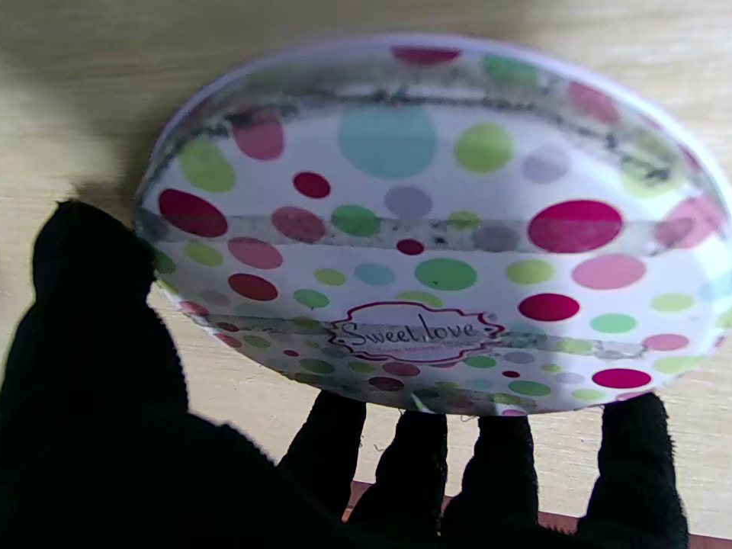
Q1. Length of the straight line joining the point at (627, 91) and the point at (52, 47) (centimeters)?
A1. 8.7 centimetres

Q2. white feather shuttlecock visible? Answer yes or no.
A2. no

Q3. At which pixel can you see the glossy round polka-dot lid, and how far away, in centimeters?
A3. (439, 221), 6.5 centimetres

